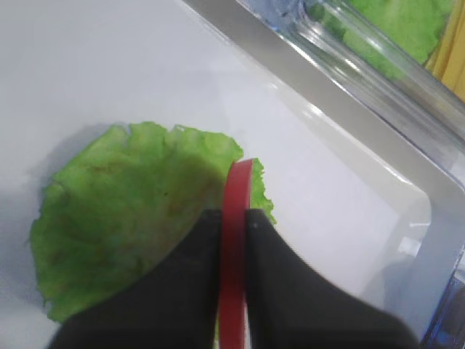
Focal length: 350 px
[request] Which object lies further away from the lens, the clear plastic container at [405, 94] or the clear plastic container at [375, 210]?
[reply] clear plastic container at [375, 210]
